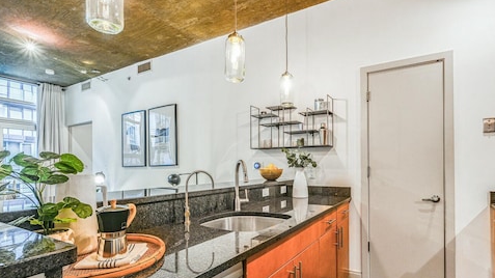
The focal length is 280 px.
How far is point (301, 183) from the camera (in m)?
2.678
